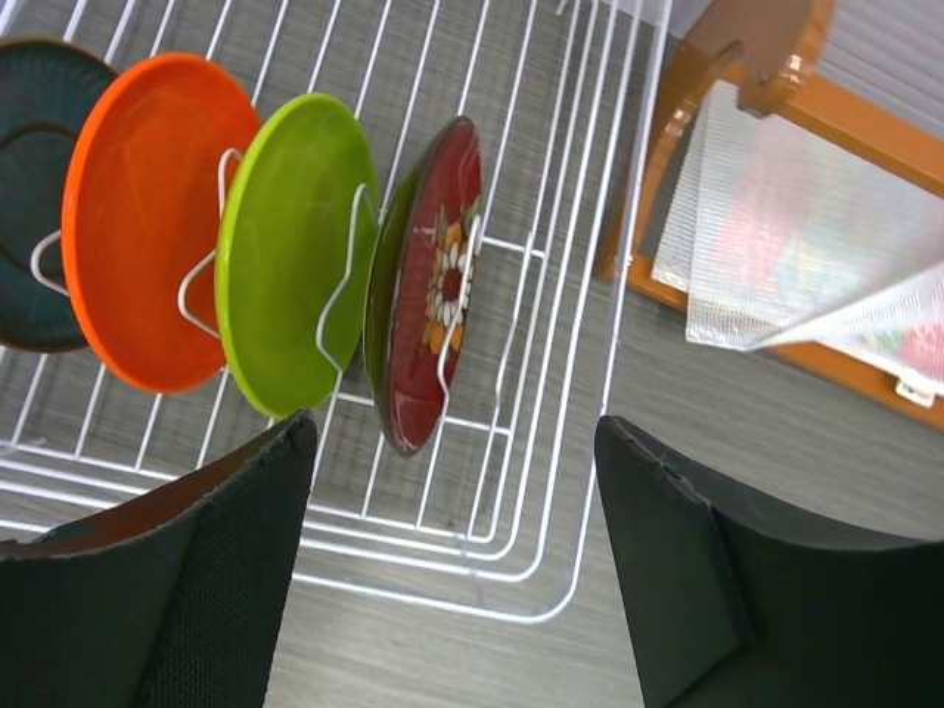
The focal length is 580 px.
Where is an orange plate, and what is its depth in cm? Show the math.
Location: (139, 205)
Edge pixels: (127, 381), (178, 53)
Size in pixels = √((178 − 127)² + (381 − 53)²) = 332 px
Real size ≈ 13.3 cm
Depth = focal length × real size ÷ size in pixels = 580 × 13.3 ÷ 332 = 23.2 cm
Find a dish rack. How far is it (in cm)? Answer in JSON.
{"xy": [469, 527], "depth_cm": 34.2}
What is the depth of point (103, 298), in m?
0.220
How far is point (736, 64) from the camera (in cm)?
30.4
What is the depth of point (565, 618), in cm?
34.7
